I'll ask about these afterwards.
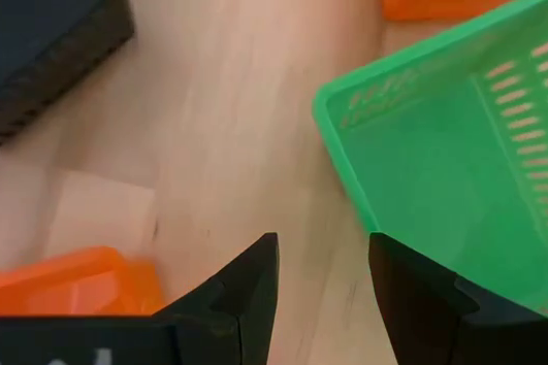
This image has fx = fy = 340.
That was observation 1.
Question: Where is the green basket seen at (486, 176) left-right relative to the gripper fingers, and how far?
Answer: 3.5 inches to the right

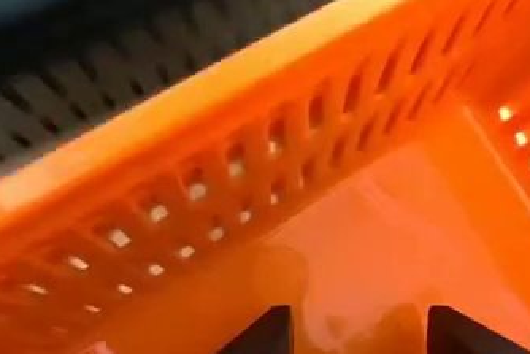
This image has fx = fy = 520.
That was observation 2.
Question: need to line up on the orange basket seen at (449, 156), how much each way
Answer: 1.0 inches to the right, 1.1 inches up

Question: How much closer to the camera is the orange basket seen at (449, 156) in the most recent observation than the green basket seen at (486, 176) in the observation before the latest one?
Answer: 1.5 inches

